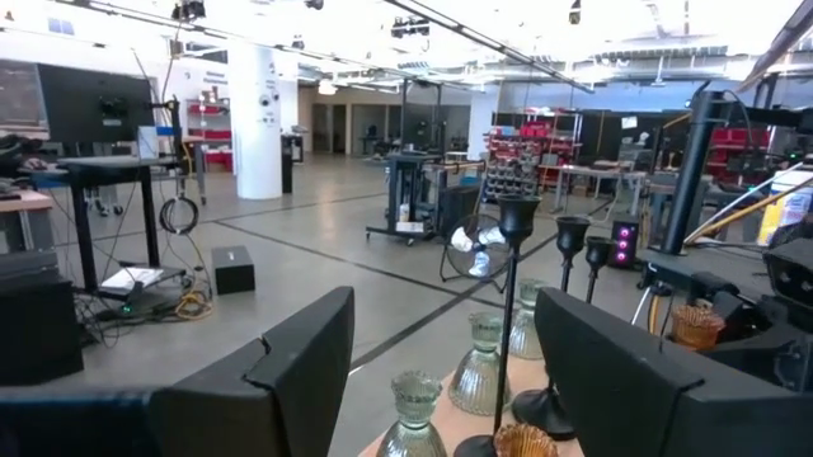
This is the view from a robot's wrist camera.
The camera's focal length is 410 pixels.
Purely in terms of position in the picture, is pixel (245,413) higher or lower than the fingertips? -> Lower
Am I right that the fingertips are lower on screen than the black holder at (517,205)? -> Yes
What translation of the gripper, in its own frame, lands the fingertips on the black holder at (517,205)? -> Right by 6.5 centimetres, down by 2.5 centimetres and forward by 18.2 centimetres
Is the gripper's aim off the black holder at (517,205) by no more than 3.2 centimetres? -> No
